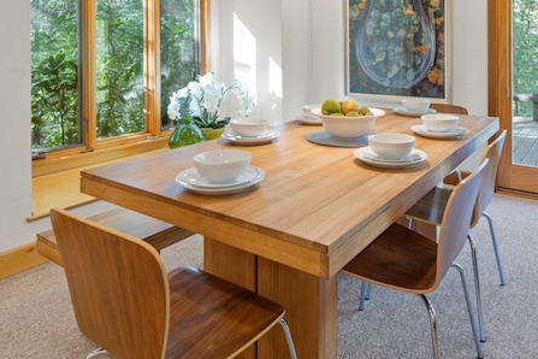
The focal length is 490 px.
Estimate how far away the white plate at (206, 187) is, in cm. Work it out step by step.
Endpoints: (175, 181), (263, 179)
Physical size: about 25.5 cm
Size in pixels = sqrt((263 - 175)^2 + (181 - 179)^2) = 88 px
Distance from the camera = focal length * physical size / size in pixels = 490 * 25.5 / 88 = 142.0 cm
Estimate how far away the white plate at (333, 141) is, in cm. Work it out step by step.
Endpoints: (306, 136), (367, 144)
Physical size: about 26.9 cm
Size in pixels = sqrt((367 - 306)^2 + (144 - 136)^2) = 62 px
Distance from the camera = focal length * physical size / size in pixels = 490 * 26.9 / 62 = 212.6 cm
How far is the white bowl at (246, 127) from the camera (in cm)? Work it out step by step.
Endpoints: (228, 126), (269, 126)
Physical size: about 18.3 cm
Size in pixels = 269 - 228 = 41 px
Distance from the camera = focal length * physical size / size in pixels = 490 * 18.3 / 41 = 218.7 cm
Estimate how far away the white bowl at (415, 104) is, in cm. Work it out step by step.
Endpoints: (401, 103), (429, 105)
Physical size: about 17.1 cm
Size in pixels = sqrt((429 - 401)^2 + (105 - 103)^2) = 28 px
Distance from the camera = focal length * physical size / size in pixels = 490 * 17.1 / 28 = 299.2 cm
